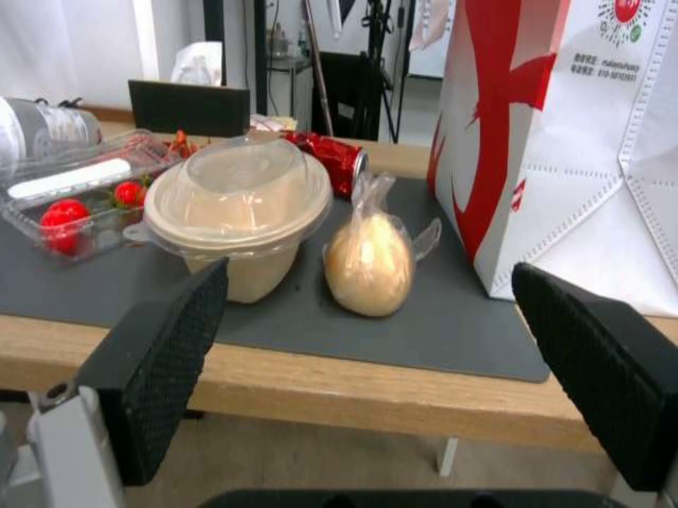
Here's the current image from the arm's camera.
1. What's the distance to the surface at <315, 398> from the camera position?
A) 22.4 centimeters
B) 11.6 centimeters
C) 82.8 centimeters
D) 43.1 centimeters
A
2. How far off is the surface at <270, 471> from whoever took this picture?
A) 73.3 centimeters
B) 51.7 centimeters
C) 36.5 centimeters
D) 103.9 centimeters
D
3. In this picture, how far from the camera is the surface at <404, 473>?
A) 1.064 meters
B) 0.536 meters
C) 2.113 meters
A
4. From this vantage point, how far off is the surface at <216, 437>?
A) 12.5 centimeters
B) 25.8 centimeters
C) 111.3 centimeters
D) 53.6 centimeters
C
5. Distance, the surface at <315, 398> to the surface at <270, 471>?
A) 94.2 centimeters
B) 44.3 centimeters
A
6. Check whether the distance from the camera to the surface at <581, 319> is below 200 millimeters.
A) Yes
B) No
A
